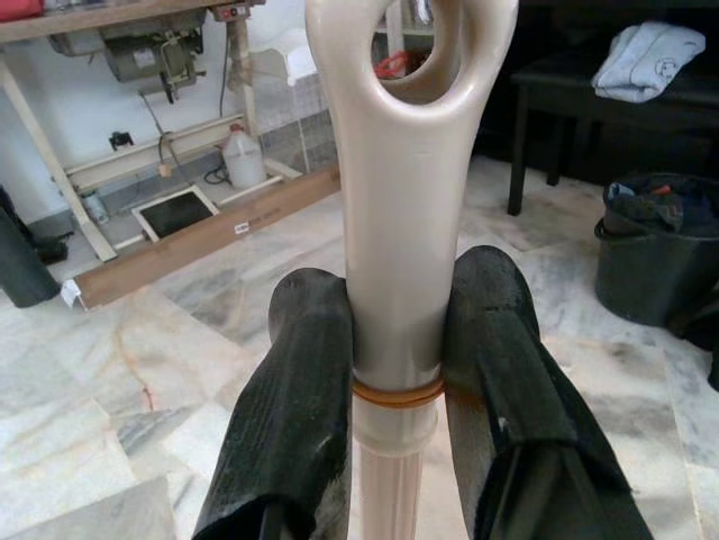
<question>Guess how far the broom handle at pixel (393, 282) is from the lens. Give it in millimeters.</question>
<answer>Roughly 79 millimeters from the viewpoint.</answer>
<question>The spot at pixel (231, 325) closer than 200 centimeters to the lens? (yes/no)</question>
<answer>Yes.</answer>
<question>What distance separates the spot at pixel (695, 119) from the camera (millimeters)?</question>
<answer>About 1000 millimeters.</answer>
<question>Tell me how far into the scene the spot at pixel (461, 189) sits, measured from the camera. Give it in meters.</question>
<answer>It's 0.077 meters away.</answer>
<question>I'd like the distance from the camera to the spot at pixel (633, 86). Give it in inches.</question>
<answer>41.2 inches.</answer>
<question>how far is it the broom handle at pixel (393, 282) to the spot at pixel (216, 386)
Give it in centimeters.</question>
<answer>Just about 108.8 centimeters.</answer>
